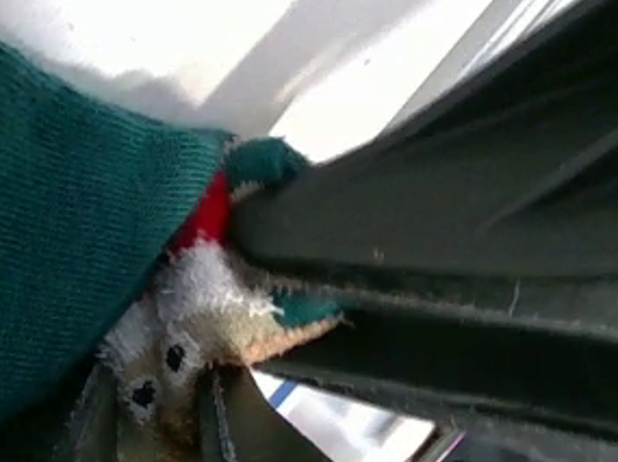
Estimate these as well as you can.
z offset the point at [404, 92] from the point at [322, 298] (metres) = 0.07
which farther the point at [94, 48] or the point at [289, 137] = point at [289, 137]
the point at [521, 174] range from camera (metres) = 0.12
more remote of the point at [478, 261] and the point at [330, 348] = point at [330, 348]
